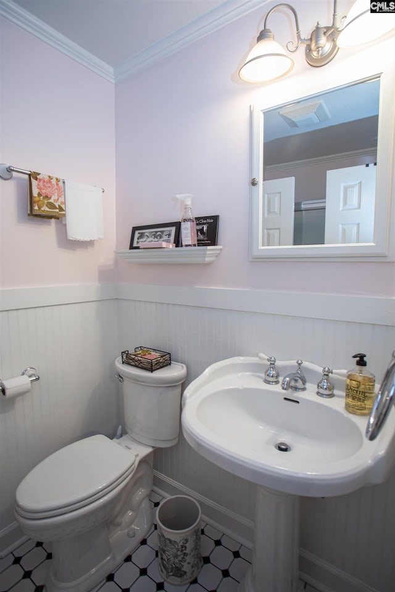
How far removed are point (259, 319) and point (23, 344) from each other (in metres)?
1.03

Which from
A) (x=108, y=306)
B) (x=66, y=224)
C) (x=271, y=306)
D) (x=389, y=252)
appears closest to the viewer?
(x=389, y=252)

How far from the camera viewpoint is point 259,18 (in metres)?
1.11

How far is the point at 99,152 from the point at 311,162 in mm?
1098

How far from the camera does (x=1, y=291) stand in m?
1.22

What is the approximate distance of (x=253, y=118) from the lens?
1133mm

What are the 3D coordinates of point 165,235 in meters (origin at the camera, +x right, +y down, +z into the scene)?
(-0.16, -0.29, 1.42)

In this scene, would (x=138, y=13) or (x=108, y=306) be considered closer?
(x=138, y=13)

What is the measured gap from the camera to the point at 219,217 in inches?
50.0

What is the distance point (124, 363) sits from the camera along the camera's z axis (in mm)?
1432

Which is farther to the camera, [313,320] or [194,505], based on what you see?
[194,505]

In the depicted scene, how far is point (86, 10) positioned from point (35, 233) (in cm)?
93

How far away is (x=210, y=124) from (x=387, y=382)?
46.1 inches

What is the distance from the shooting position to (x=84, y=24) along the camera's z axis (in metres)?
1.26

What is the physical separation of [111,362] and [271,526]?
1116mm

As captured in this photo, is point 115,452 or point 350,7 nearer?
point 350,7

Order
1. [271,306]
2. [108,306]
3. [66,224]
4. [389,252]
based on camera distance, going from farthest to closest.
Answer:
[108,306] → [66,224] → [271,306] → [389,252]

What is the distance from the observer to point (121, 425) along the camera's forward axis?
1.77 meters

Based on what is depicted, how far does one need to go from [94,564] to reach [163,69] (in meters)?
2.16

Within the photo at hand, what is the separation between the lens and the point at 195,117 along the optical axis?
1310 millimetres

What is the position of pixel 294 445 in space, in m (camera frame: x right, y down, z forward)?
(0.31, 0.48, 0.95)

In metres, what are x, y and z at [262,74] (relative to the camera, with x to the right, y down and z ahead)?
(0.23, -0.77, 1.04)
